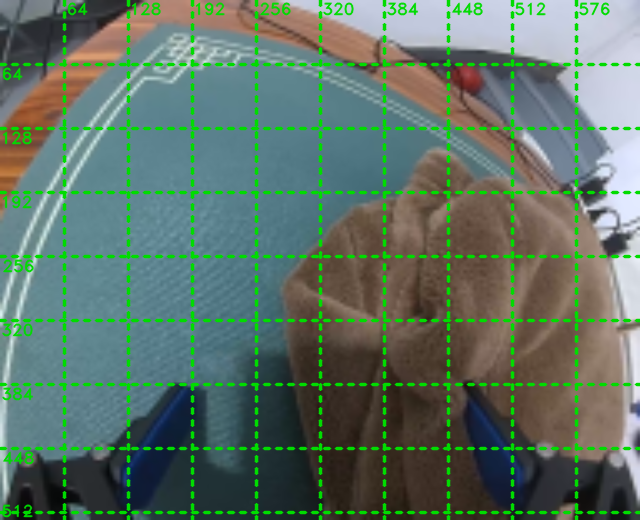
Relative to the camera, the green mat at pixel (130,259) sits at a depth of 12 cm.
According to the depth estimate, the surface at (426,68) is 40 cm from the camera.
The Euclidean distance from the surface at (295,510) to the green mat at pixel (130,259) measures 14 cm.
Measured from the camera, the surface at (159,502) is 8 cm away.
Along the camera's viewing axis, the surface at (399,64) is 35 cm out.
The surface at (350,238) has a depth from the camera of 16 cm.
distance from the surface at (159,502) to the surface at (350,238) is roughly 16 cm
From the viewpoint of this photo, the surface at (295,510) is 10 cm away.
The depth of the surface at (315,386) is 11 cm.
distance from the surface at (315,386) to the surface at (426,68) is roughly 49 cm
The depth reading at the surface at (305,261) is 15 cm.
